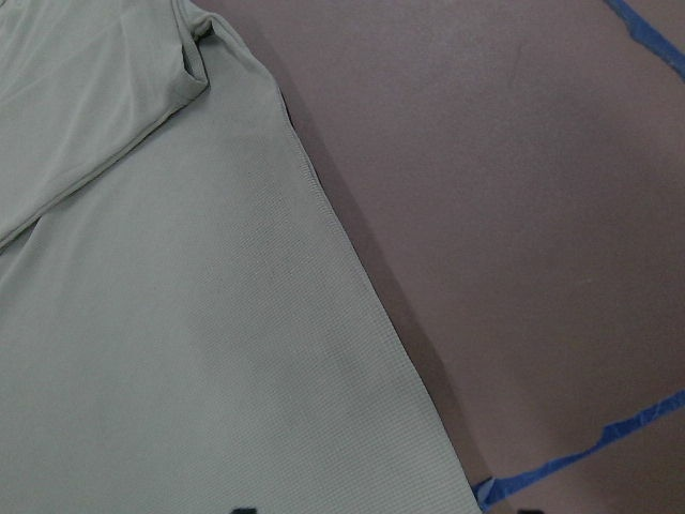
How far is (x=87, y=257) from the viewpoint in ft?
1.224

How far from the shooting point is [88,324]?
358 mm

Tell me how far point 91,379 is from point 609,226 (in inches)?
13.24

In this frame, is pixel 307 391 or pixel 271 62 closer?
pixel 307 391

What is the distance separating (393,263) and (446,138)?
7.4 centimetres

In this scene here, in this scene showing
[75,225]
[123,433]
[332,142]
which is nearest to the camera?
[332,142]

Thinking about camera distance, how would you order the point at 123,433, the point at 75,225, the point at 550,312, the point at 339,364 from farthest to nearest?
the point at 75,225
the point at 123,433
the point at 339,364
the point at 550,312

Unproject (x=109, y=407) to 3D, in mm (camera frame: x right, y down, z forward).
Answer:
(-158, 103, 333)

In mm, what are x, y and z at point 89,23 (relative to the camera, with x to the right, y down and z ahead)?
(-225, -206, 437)

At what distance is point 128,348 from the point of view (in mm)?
336

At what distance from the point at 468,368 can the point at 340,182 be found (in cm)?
12.7

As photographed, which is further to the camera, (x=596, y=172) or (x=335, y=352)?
(x=335, y=352)

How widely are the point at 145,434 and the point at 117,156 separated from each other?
0.204 metres

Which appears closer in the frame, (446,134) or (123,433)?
(446,134)

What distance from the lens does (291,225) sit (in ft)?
0.981

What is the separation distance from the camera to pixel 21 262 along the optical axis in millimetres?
405

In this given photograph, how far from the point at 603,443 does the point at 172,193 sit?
29.5 centimetres

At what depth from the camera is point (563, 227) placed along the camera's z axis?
23.3 centimetres

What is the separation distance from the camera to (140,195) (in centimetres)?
36.1

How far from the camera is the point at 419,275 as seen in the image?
0.259 metres

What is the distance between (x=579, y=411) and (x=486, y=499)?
57mm

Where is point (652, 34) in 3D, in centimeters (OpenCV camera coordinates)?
(14.6, -10.5, 23.3)

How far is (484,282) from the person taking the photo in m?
0.244
